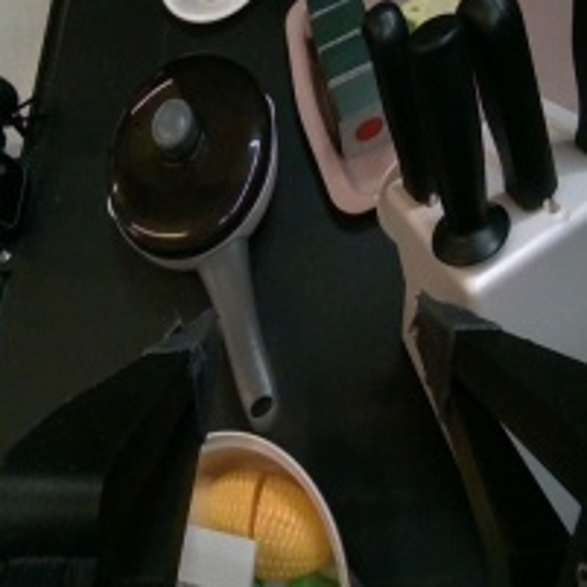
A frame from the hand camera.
- For this image, is the camera closer to pixel (18, 541) or not, when compared with pixel (495, 240)?
A: No B: Yes
- B
- What's the as-the-crow-flies distance from pixel (18, 541) to pixel (91, 535)?
- 0.009 m
- What's the depth of pixel (492, 281) in this frame?
A: 0.098 m B: 0.145 m
- B
- I want to know how far pixel (492, 281) is from pixel (495, 240).
- 0.010 m
- What's the z-distance of pixel (91, 535) from the camera?
A: 0.030 m B: 0.058 m
- B
